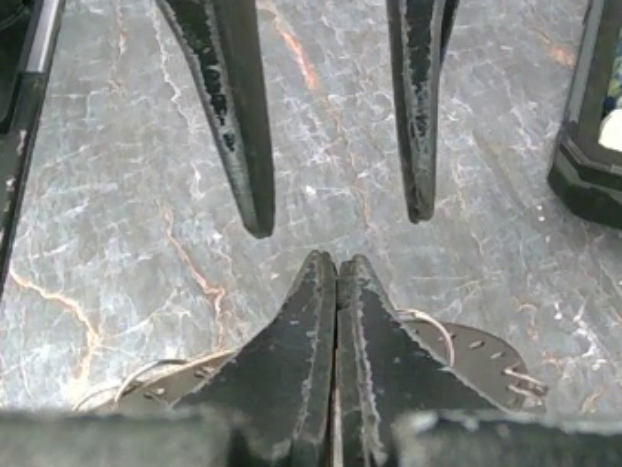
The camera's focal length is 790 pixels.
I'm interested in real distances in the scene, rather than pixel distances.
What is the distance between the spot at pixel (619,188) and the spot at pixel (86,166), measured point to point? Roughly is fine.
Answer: The 3D distance between the spot at pixel (619,188) and the spot at pixel (86,166) comes to 293 mm.
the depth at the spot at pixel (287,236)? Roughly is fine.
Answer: Measured from the camera, the spot at pixel (287,236) is 433 mm away.
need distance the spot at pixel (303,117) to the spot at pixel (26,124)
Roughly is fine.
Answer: The distance from the spot at pixel (303,117) to the spot at pixel (26,124) is 165 mm.
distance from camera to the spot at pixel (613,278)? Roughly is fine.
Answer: The spot at pixel (613,278) has a depth from the camera of 419 mm.
